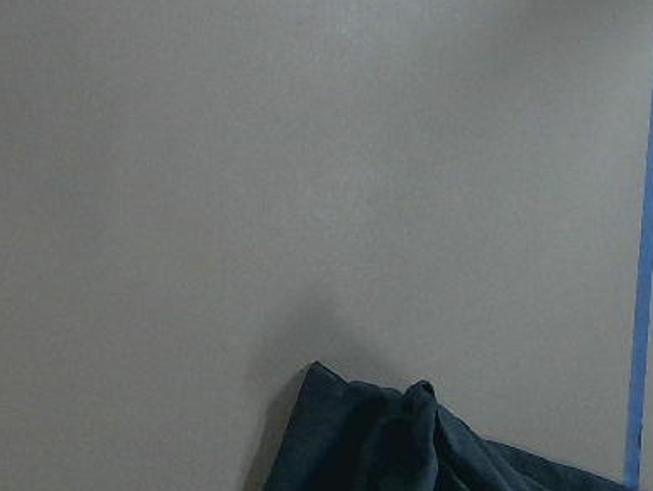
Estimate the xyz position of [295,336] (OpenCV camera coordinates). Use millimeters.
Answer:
(-12, 35, 307)

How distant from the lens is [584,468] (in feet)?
1.181

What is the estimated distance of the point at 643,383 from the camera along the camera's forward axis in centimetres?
38.2

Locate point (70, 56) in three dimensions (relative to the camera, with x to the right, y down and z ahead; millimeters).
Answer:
(-94, -69, 285)

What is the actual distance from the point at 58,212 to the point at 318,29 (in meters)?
0.135

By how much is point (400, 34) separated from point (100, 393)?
7.85 inches

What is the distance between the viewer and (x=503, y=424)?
0.344 m

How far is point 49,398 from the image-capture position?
0.874 ft

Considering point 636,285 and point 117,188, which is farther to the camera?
point 636,285

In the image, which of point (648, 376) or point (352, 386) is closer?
point (352, 386)

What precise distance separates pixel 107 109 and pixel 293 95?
76 mm

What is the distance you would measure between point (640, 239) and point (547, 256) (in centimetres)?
6.3

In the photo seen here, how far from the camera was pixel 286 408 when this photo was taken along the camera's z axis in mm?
302

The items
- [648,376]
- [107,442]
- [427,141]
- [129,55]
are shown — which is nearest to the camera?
[107,442]

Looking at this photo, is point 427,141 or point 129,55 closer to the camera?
point 129,55

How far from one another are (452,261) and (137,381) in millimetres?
143

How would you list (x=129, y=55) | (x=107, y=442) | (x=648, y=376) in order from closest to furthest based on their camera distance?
(x=107, y=442), (x=129, y=55), (x=648, y=376)

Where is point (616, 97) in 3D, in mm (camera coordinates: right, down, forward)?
(152, -77, 409)

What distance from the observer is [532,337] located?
14.03 inches

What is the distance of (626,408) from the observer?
14.75 inches

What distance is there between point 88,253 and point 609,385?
244 millimetres

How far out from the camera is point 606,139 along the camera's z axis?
15.74 inches

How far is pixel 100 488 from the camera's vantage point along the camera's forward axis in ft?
0.884
